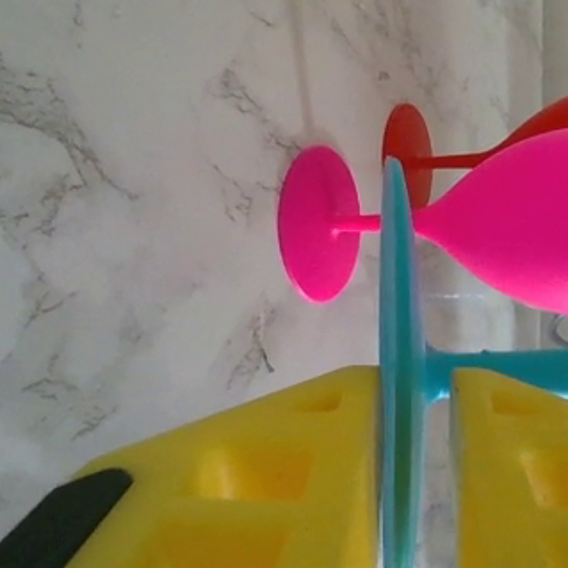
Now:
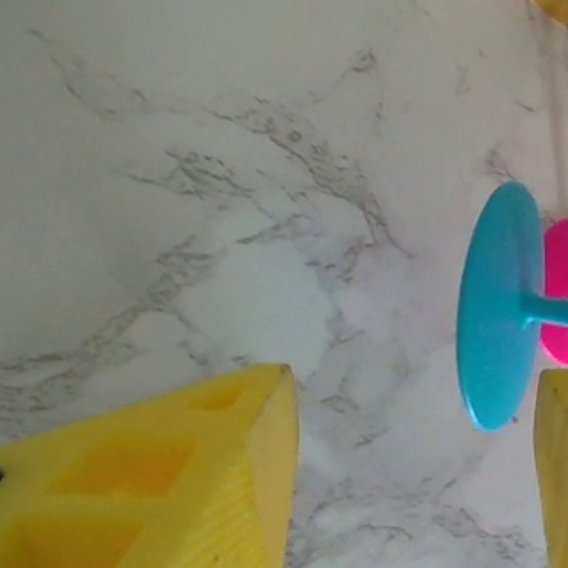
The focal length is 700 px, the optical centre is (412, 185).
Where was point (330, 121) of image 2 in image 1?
[5, 26]
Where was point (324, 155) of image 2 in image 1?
[0, 71]
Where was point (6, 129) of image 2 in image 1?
out of view
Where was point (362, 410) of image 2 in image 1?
[82, 390]
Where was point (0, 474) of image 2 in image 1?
on the gripper
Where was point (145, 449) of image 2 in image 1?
on the gripper
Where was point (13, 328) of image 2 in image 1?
out of view
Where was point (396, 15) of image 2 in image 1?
out of view
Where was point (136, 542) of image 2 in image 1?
on the gripper
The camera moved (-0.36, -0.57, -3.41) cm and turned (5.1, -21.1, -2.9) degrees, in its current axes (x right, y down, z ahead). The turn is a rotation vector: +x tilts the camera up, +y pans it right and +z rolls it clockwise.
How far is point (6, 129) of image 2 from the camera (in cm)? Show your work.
In image 1: out of view, so can't triangulate
Depth by eye ≈ 17.4 cm
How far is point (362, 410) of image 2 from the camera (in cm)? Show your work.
In image 1: (82, 390)
Lens distortion: small
Without the rotation = (82, 390) rotated by (-5.1, 21.1, 2.9) degrees = (346, 427)
Parallax in y = 427 - 410 = 17 px
Pixels from centre = 427 - 185 = 242 px
Depth = (focal length · move down - pixels from centre · move ahead) / parallax = (700 · (-0.57) - 242 · (-3.41)) / 17 = (-399 - (-825.22)) / 17 = 426.22 / 17 = 25.1 cm
